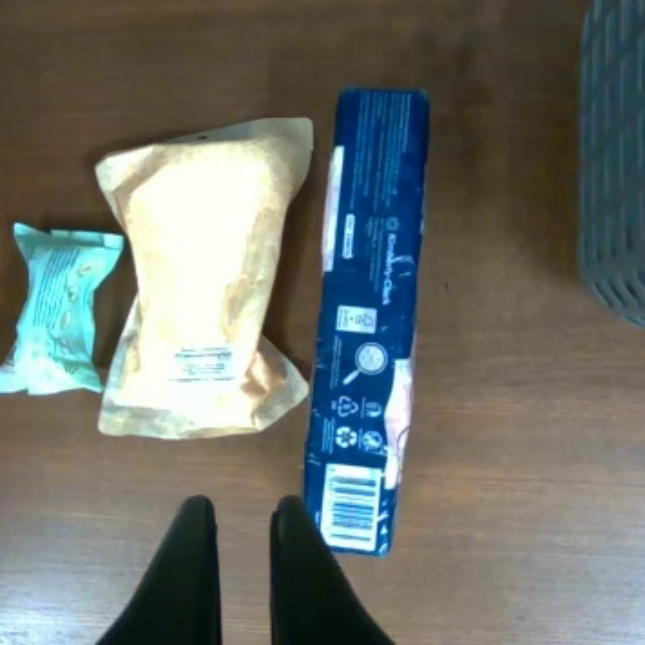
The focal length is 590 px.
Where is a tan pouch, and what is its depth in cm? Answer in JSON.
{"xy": [202, 189], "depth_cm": 39.9}
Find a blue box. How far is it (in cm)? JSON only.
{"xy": [374, 203], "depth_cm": 33.6}
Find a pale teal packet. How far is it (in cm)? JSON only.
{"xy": [73, 256], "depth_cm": 40.9}
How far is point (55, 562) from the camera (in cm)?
42.9
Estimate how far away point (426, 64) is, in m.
0.413
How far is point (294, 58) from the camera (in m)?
0.428
